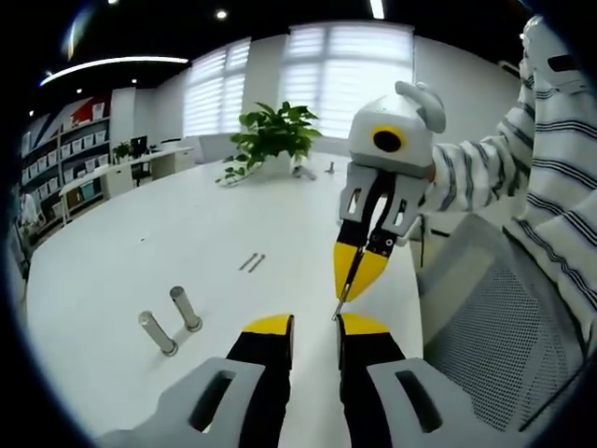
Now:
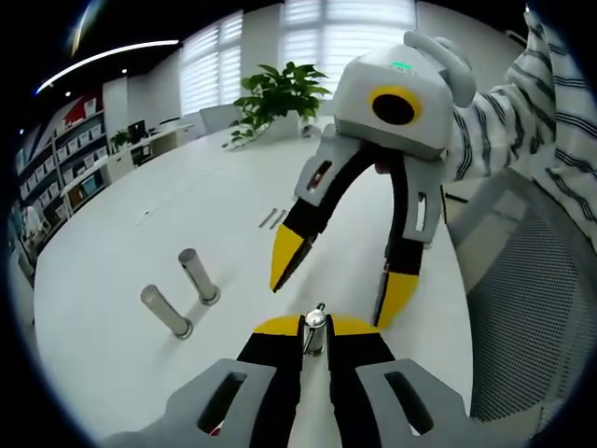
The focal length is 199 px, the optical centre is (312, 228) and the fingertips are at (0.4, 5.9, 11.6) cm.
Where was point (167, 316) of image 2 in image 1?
[158, 337]
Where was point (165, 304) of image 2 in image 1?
[157, 327]
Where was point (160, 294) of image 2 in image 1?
[154, 319]
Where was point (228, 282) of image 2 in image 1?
[209, 314]
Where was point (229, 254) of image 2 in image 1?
[212, 291]
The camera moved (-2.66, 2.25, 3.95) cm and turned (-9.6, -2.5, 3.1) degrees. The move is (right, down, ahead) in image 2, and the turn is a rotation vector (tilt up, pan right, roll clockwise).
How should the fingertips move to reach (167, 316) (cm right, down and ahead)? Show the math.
In image 1: (158, 337)
Lens distortion: too large to triangulate
Depth ≈ 12.8 cm
Right of the camera ≈ -12.8 cm
Down from the camera ≈ 7.8 cm
From the fingertips = (right, down, depth) - fingertips = (-12.8, 7.8, 12.8) - (0.4, 5.9, 11.6) = (-13.2, 1.9, 1.2) cm
Between the fingers? no
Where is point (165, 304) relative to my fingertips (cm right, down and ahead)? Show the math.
In image 1: (157, 327)
Lens distortion: too large to triangulate
Depth ≈ 12.6 cm
Right of the camera ≈ -12.6 cm
Down from the camera ≈ 6.4 cm
From the fingertips = (right, down, depth) - fingertips = (-12.6, 6.4, 12.6) - (0.4, 5.9, 11.6) = (-13.0, 0.5, 1.0) cm
Between the fingers? no
